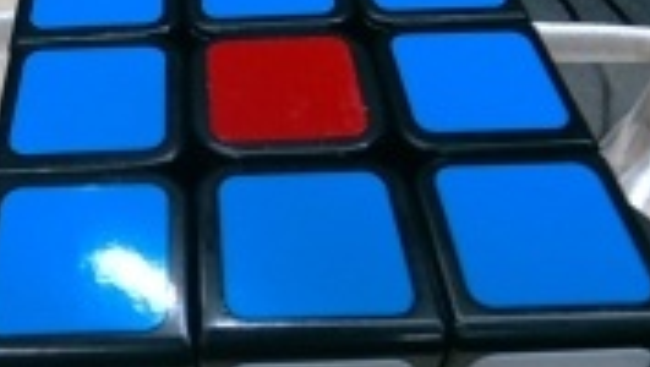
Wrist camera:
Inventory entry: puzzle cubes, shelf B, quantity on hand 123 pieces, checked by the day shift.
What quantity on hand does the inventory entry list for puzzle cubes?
123 pieces

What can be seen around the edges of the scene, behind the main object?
There are blurry grey, white and dark areas in the background, but the surface isn't clear.

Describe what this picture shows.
It shows a close-up of a black-framed puzzle cube whose visible face has blue stickers around a red center.

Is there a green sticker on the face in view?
No, there isn't.

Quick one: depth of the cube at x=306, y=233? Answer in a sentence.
It's 72 millimetres away.

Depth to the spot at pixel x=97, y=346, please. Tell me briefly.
Depth: 63 millimetres.

